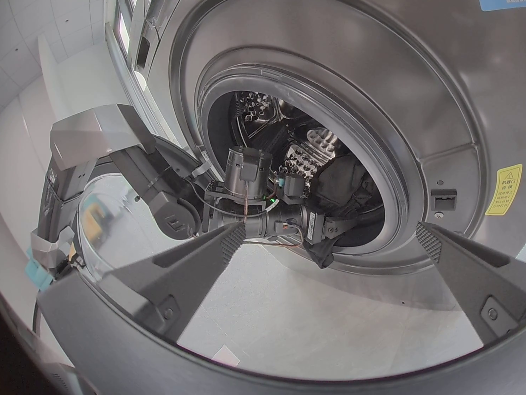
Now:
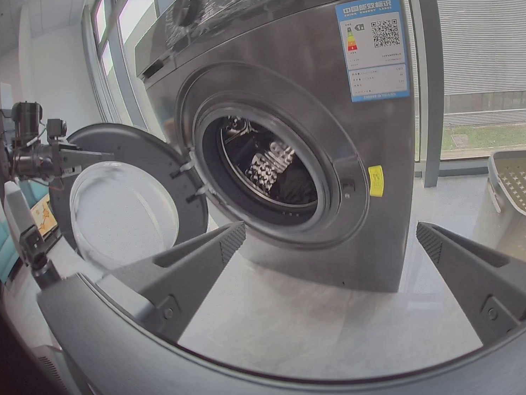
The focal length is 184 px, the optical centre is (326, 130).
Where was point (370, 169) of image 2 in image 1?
[502, 171]
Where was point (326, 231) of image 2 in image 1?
[392, 257]
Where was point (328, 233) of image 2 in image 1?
[394, 258]
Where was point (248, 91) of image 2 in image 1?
[247, 39]
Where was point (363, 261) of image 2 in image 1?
[437, 287]
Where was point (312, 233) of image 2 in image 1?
[370, 257]
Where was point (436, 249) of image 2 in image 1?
on the gripper
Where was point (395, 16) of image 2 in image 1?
moved
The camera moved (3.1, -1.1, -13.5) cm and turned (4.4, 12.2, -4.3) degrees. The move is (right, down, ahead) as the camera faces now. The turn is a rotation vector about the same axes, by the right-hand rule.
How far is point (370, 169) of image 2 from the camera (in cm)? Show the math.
In image 1: (502, 171)
Lens distortion: too large to triangulate
Depth ≈ 24.6 cm
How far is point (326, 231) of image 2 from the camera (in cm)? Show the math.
In image 1: (392, 257)
Lens distortion: too large to triangulate
Depth ≈ 35.1 cm
